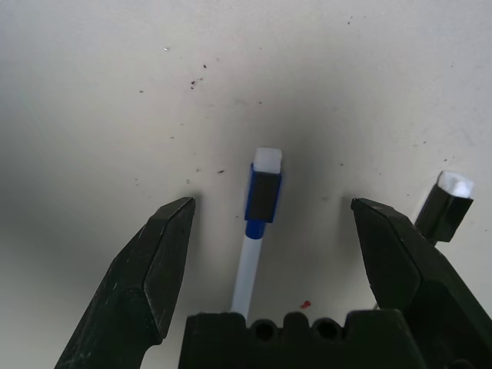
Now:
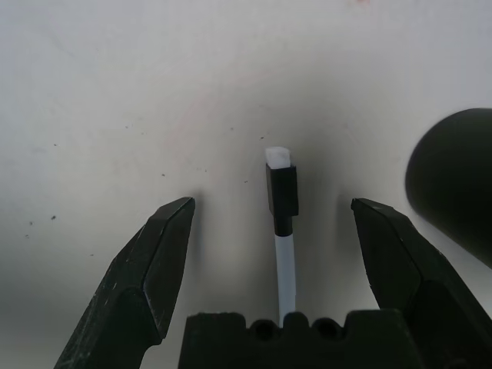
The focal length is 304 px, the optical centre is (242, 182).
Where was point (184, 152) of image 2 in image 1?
[386, 149]
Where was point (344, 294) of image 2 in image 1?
hidden
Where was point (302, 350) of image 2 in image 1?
on the gripper
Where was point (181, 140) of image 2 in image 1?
[390, 136]
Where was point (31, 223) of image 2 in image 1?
[210, 169]
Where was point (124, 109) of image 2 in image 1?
[357, 89]
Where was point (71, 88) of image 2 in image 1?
[322, 51]
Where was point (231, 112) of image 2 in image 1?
[447, 126]
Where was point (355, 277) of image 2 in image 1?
hidden
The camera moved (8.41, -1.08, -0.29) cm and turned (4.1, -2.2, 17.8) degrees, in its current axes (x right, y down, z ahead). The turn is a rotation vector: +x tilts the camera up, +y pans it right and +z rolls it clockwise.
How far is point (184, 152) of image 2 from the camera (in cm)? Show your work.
In image 1: (386, 149)
Lens distortion: small
With the camera's turn undone = (386, 149) rotated by (-4.1, 2.2, -17.8) degrees = (385, 126)
Parallax in x = 385 - 184 = 201 px
Pixels from centre = 385 - 242 = 143 px
Depth = (focal length * move right - pixels from centre * move ahead) / parallax = (304 * 8.41 - 143 * (-0.29)) / 201 = (2556.64 - (-41.47)) / 201 = 2598.11 / 201 = 12.9 cm
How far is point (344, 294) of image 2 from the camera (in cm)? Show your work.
In image 1: hidden, so can't triangulate
Depth by eye: about 16.5 cm
